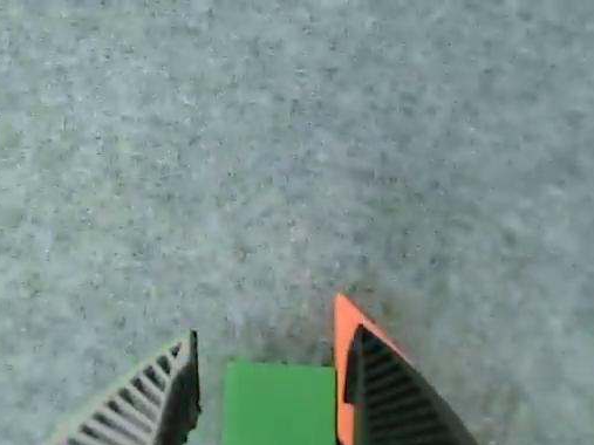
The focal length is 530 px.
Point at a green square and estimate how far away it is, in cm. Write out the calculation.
Location: (280, 406)
Edges: (224, 418), (334, 425)
Size in pixels = sqrt((334 - 224)**2 + (425 - 418)**2) = 110 px
Physical size ~ 3.4 cm
Distance = focal length * physical size / size in pixels = 530 * 3.4 / 110 = 16.4 cm
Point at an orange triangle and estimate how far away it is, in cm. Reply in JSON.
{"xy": [347, 316], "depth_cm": 17.7}
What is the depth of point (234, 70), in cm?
20.8
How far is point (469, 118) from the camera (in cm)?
20.9
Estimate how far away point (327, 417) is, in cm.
16.5
